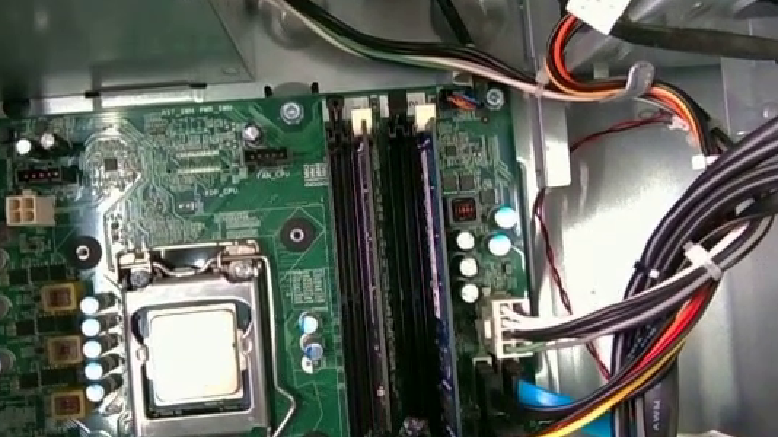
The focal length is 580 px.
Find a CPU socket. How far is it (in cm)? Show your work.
Location: (200, 322)
Edge pixels: (129, 354), (274, 340)
Span in the image = √((274 - 129)² + (354 - 340)²) = 146 px
True span ≈ 4.9 cm
Distance = focal length · true span / span in the image = 580 · 4.9 / 146 = 19.5 cm
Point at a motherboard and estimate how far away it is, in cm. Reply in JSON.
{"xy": [166, 309], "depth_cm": 19.8}
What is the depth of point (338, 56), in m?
0.216
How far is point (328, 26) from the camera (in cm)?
19.7
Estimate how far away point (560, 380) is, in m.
0.214
